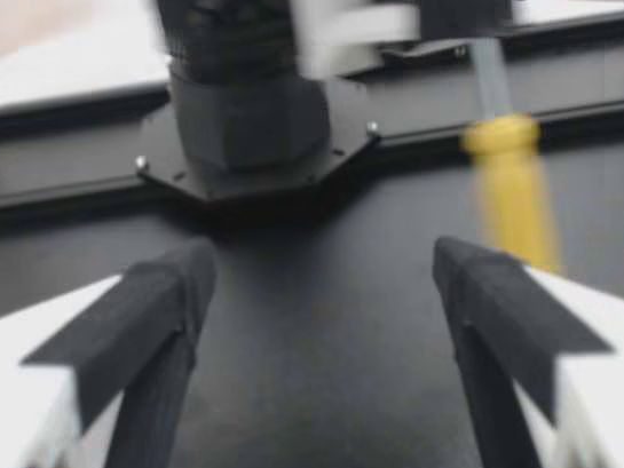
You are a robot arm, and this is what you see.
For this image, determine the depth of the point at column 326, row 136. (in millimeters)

About 609 mm.

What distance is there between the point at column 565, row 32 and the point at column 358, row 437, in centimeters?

About 55.8 cm.

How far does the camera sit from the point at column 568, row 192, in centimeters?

About 56.2 cm.

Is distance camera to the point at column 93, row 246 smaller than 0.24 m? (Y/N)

N.

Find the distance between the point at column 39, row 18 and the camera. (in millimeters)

About 751 mm.

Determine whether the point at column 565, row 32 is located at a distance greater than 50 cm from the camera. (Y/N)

Y.

